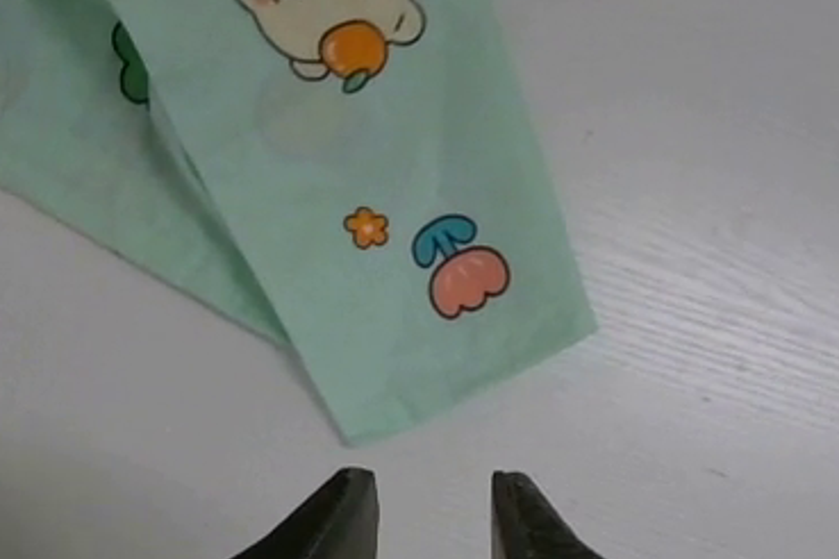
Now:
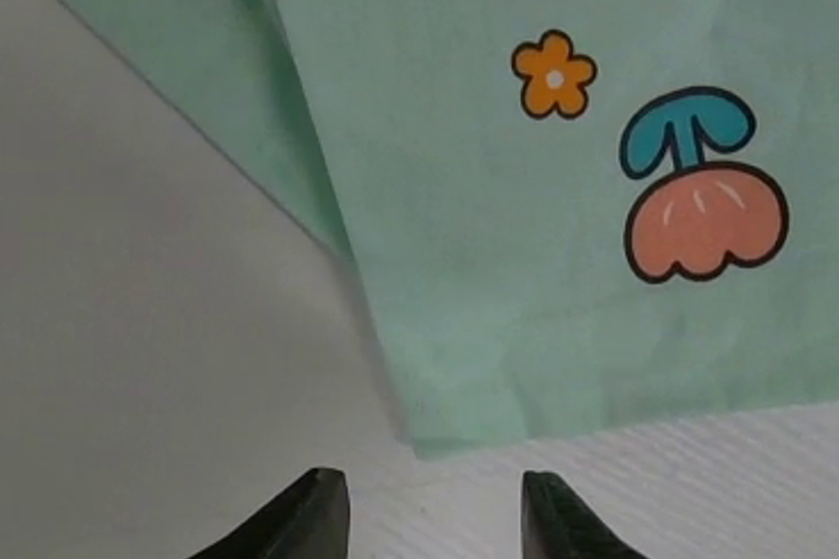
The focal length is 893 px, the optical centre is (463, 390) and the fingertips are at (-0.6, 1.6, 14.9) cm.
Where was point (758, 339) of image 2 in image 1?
[516, 330]
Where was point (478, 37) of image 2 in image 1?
[323, 218]
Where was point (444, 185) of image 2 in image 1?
[327, 294]
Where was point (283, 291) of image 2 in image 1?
[254, 369]
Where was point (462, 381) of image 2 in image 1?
[368, 396]
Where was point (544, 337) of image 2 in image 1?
[406, 362]
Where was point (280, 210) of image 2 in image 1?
[246, 330]
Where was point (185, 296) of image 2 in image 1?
[202, 385]
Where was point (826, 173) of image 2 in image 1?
[517, 239]
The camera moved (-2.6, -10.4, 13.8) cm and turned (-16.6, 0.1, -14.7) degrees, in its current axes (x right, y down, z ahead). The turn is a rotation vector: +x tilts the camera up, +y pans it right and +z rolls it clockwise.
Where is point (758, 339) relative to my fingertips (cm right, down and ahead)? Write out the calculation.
Match in image 1: (516, 330)
Lens distortion: small
Without the rotation = (516, 330) rotated by (16.6, -0.1, 14.7) degrees = (567, 77)
Shift in y = 77 - 339 = -262 px
Pixels from centre = 77 - 390 = -313 px
Depth = (focal length * move down - pixels from centre * move ahead) / shift = (893 * (-10.4) - (-313) * 13.8) / (-262) = (-9287.2 - (-4319.4)) / (-262) = -4967.8 / (-262) = 19.0 cm
Right of the camera = (x - centre x) * depth / focal length = (758 - 463) * 19.0 / 893 = 6.3 cm
Down from the camera = (y - centre y) * depth / focal length = (339 - 390) * 19.0 / 893 = -1.1 cm
Offset = (right, down, depth) - fingertips = (6.3, -1.1, 19.0) - (-0.6, 1.6, 14.9) = (6.9, -2.7, 4.1) cm
Between the fingers? no
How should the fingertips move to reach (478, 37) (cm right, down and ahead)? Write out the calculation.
Match in image 1: (323, 218)
Lens distortion: small
Without the rotation = (323, 218) rotated by (16.6, -0.1, 14.7) degrees = (395, -107)
Shift in y = -107 - 37 = -144 px
Pixels from centre = -107 - 390 = -497 px
Depth = (focal length * move down - pixels from centre * move ahead) / shift = (893 * (-10.4) - (-497) * 13.8) / (-144) = (-9287.2 - (-6858.6)) / (-144) = -2428.6 / (-144) = 16.9 cm
Right of the camera = (x - centre x) * depth / focal length = (478 - 463) * 16.9 / 893 = 0.3 cm
Down from the camera = (y - centre y) * depth / focal length = (37 - 390) * 16.9 / 893 = -6.7 cm
Offset = (right, down, depth) - fingertips = (0.3, -6.7, 16.9) - (-0.6, 1.6, 14.9) = (0.9, -8.3, 2.0) cm
Between the fingers? no
